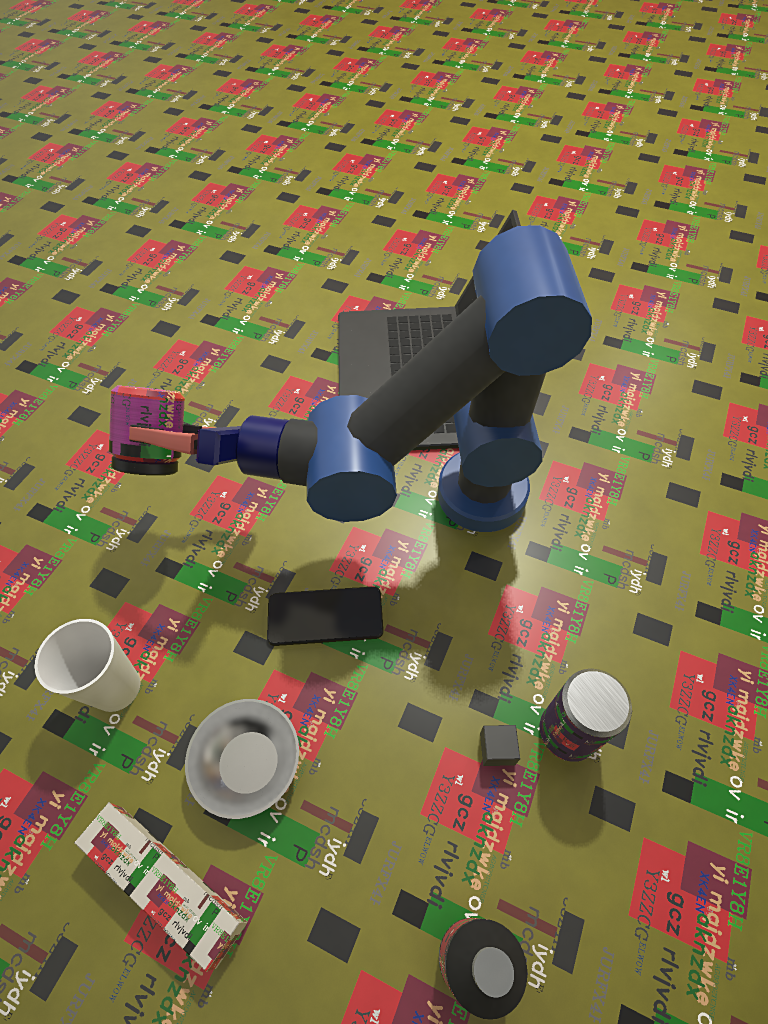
I'm wondering how far the jar at column 148, row 415 is from the cube at column 499, row 745. (Unit: cm) Roughly is fine. Answer in a sentence.
The vector from the cube at column 499, row 745 to the jar at column 148, row 415 has a length of 52 cm.
How far back from the lens is the cup at column 83, row 661? (Unit: cm) Roughly is fine. Answer in a sentence.
From the lens, the cup at column 83, row 661 is about 70 cm away.
Of the two, the jar at column 148, row 415 and the point at column 441, row 497, which one is farther back? Answer in a sentence.
From the camera's viewpoint, the farther of the jar at column 148, row 415 and the point at column 441, row 497 is the point at column 441, row 497.
Give me the difference in range between the point at column 534, row 65 and the cube at column 499, row 745, the first being farther. (Unit: cm) Roughly is fine. Answer in a sentence.
The point at column 534, row 65 is more remote from the camera than the cube at column 499, row 745 by 95 cm.
Between the cup at column 83, row 661 and the box at column 162, row 886, what's the distance? (Unit: cm) Roughly is fine. Answer in a sentence.
In the real scene, the cup at column 83, row 661 and the box at column 162, row 886 are separated by 26 cm, point to point.
